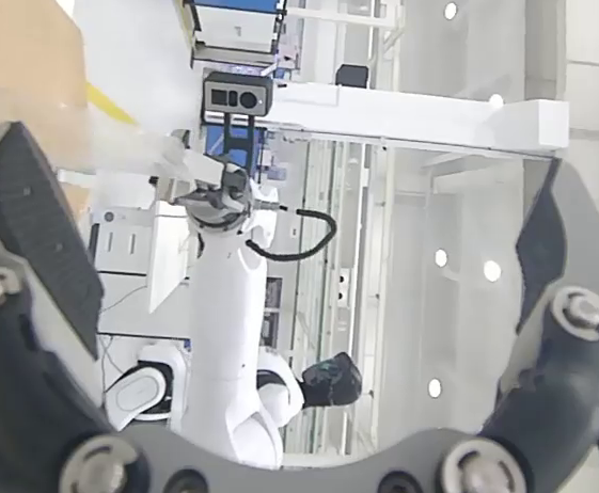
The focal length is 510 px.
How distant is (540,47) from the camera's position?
20.194 feet

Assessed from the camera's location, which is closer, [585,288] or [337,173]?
[585,288]

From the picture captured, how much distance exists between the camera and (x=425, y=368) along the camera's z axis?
747.5cm

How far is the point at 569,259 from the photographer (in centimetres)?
9.6

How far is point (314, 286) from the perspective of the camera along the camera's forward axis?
24.866ft

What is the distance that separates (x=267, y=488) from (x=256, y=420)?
0.64m

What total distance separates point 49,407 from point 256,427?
24.75 inches

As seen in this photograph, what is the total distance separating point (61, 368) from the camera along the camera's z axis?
8.0 cm

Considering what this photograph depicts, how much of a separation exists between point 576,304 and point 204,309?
0.53 metres

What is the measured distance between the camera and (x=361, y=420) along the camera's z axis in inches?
299.21

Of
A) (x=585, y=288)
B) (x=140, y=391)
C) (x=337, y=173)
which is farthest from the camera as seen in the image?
(x=337, y=173)

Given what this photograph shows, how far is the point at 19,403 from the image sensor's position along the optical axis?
7.4cm

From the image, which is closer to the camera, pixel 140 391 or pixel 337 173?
pixel 140 391

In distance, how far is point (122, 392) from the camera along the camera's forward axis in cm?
201.2

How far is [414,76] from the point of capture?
699.1 centimetres

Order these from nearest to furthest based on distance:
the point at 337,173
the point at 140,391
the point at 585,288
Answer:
the point at 585,288, the point at 140,391, the point at 337,173

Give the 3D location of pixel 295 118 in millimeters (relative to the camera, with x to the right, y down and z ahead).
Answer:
(-39, -1547, 6097)

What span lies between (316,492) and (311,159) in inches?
302.20

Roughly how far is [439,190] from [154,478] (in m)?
7.49

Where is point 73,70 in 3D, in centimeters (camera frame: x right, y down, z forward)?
(-16.5, -12.6, 35.0)

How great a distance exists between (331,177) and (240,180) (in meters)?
7.20

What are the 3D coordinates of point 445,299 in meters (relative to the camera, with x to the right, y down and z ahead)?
(2.008, 0.702, 7.308)
